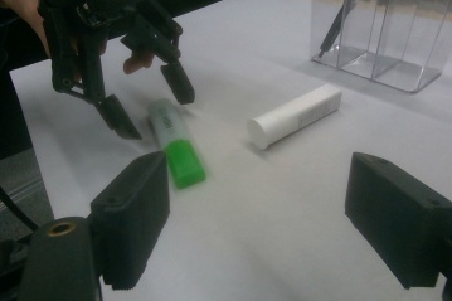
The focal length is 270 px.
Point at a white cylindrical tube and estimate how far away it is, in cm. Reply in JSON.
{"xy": [306, 108], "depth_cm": 22.7}
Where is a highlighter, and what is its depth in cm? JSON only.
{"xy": [186, 171], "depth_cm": 20.1}
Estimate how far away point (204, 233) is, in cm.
17.5
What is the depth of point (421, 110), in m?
0.24
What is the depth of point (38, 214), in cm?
102.5
